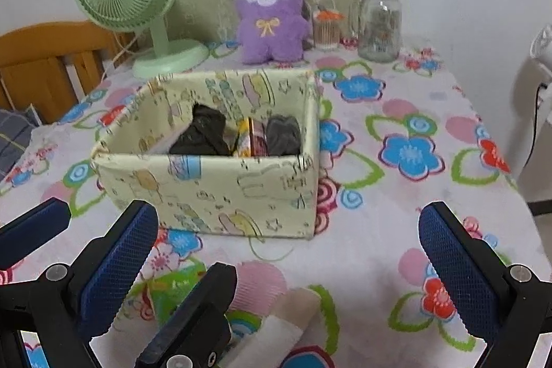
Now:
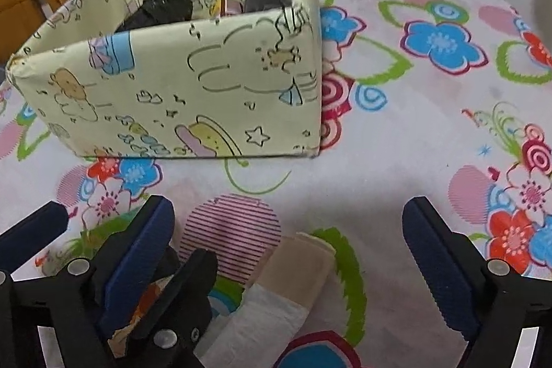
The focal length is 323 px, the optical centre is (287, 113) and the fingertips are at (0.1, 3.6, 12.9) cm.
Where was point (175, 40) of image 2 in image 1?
[231, 168]
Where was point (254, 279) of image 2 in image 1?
[269, 312]
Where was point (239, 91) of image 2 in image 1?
[266, 198]
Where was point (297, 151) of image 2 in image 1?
[298, 235]
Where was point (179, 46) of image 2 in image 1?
[233, 172]
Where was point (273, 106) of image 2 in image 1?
[286, 208]
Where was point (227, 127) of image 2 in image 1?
[254, 217]
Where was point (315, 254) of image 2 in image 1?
[308, 298]
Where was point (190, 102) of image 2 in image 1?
[233, 202]
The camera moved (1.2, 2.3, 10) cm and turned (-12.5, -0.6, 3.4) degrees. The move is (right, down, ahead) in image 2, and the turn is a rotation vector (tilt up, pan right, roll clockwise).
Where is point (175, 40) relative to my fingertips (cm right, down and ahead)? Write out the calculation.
In image 1: (231, 168)
Lens distortion: too large to triangulate
Depth ≈ 13.3 cm
Right of the camera ≈ -4.9 cm
Down from the camera ≈ -3.2 cm
Offset = (right, down, depth) − fingertips = (-4.9, -3.2, 13.3) − (0.1, 3.6, 12.9) = (-5.0, -6.8, 0.4) cm
Would the fingertips close on that exact spot? no
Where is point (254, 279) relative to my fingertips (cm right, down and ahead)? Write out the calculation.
In image 1: (269, 312)
Lens distortion: too large to triangulate
Depth ≈ 14.2 cm
Right of the camera ≈ -1.6 cm
Down from the camera ≈ 8.1 cm
Offset = (right, down, depth) − fingertips = (-1.6, 8.1, 14.2) − (0.1, 3.6, 12.9) = (-1.7, 4.5, 1.3) cm
Would the fingertips close on that exact spot? no
